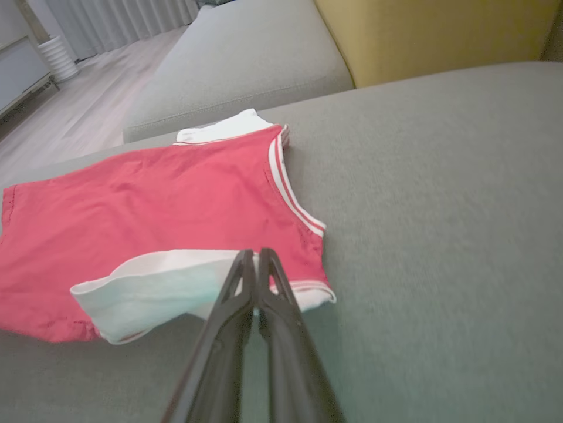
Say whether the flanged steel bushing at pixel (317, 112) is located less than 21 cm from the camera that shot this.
I can't spot any flanged steel bushing.
Please compare the spot at pixel (26, 344) and the pale sleeve at pixel (153, 291) and say which is nearer to the camera. Tell me briefly.
The pale sleeve at pixel (153, 291), it seems.
What is the depth value of the yellow cushion at pixel (434, 29)? Tell me briefly.
That's 51.1 cm.
